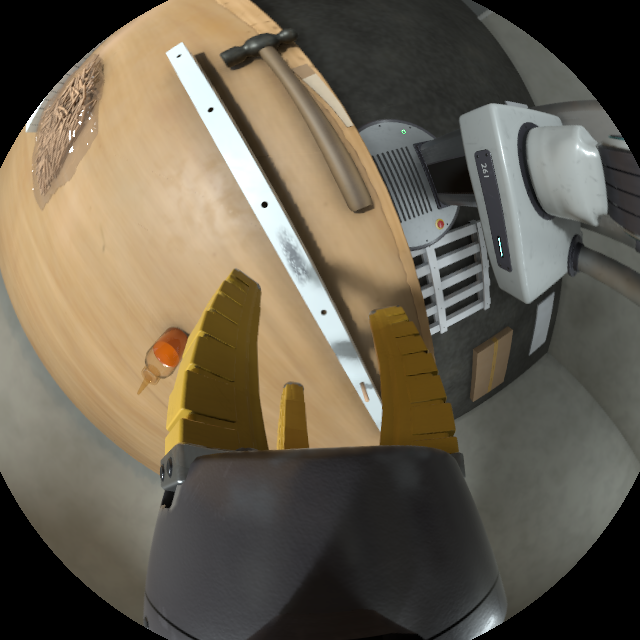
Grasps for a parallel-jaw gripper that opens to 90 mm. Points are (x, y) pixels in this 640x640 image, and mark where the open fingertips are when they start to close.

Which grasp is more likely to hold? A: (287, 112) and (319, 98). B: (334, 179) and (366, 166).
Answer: A

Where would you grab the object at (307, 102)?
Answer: [[288, 116], [323, 100]]

